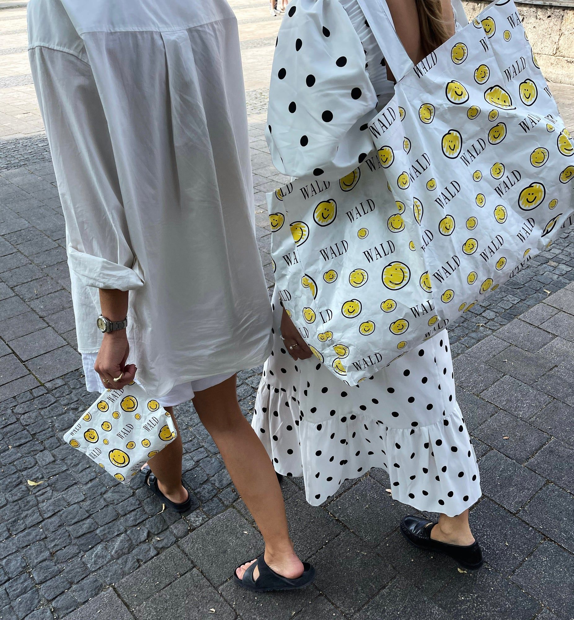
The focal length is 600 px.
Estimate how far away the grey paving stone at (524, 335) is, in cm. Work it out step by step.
Edges: (494, 333), (554, 337)
True size ~ 34.8 cm
Apparent size = sqrt((554 - 494)**2 + (337 - 333)**2) = 60 px
Distance from the camera = focal length * true size / apparent size = 600 * 34.8 / 60 = 348.0 cm
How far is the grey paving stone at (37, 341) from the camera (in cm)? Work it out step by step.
Edges: (15, 352), (58, 335)
True size ~ 28.9 cm
Apparent size = sqrt((58 - 15)**2 + (352 - 335)**2) = 46 px
Distance from the camera = focal length * true size / apparent size = 600 * 28.9 / 46 = 377.0 cm
